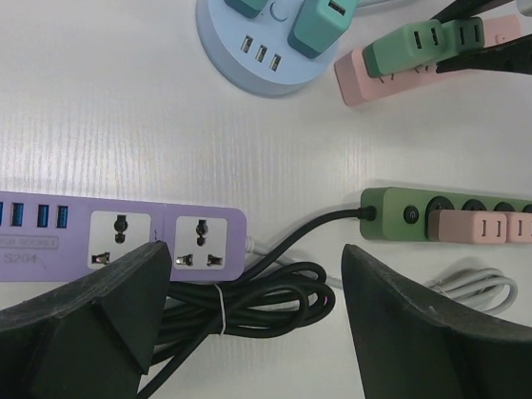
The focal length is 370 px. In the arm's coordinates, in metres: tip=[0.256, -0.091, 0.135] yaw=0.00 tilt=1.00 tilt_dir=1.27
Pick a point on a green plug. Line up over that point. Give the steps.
Green plug: pixel (328, 9)
Where the gripper would land: (196, 239)
Gap right in the picture ~ 0.070 m
Gap up in the picture ~ 0.144 m
Picture right, in the arm's axes = (cos(yaw), sin(yaw)) = (cos(0.00), sin(0.00)) = (1.000, 0.000)
Picture up, in the arm's axes = (-sin(yaw), cos(yaw)) = (0.000, 1.000)
Move = gap right * picture right + gap up * picture up = 0.070 * (1.000, 0.000) + 0.144 * (0.000, 1.000) = (0.070, 0.144) m
Target = tip + move = (0.256, -0.091) + (0.070, 0.144) = (0.326, 0.053) m
Length of the move = sqrt(0.070**2 + 0.144**2) = 0.160 m
Lined up before the move (within 0.02 m)? 0.160 >= 0.02, so no
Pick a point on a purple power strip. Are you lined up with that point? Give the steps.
Purple power strip: pixel (5, 252)
Where the gripper would land: (196, 239)
Gap right in the picture ~ -0.104 m
Gap up in the picture ~ -0.007 m
Picture right, in the arm's axes = (cos(yaw), sin(yaw)) = (cos(0.00), sin(0.00)) = (1.000, 0.000)
Picture up, in the arm's axes = (-sin(yaw), cos(yaw)) = (0.000, 1.000)
Move = gap right * picture right + gap up * picture up = -0.104 * (1.000, 0.000) + (-0.007) * (0.000, 1.000) = (-0.104, -0.007) m
Target = tip + move = (0.256, -0.091) + (-0.104, -0.007) = (0.152, -0.098) m
Length of the move = sqrt((-0.104)**2 + (-0.007)**2) = 0.104 m
Lined up (within 0.02 m)? 0.104 >= 0.02, so no
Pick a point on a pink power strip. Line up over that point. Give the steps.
Pink power strip: pixel (360, 89)
Where the gripper would land: (196, 239)
Gap right in the picture ~ 0.133 m
Gap up in the picture ~ 0.119 m
Picture right, in the arm's axes = (cos(yaw), sin(yaw)) = (cos(0.00), sin(0.00)) = (1.000, 0.000)
Picture up, in the arm's axes = (-sin(yaw), cos(yaw)) = (0.000, 1.000)
Move = gap right * picture right + gap up * picture up = 0.133 * (1.000, 0.000) + 0.119 * (0.000, 1.000) = (0.133, 0.119) m
Target = tip + move = (0.256, -0.091) + (0.133, 0.119) = (0.389, 0.028) m
Length of the move = sqrt(0.133**2 + 0.119**2) = 0.178 m
Lined up before the move (within 0.02 m)? 0.178 >= 0.02, so no
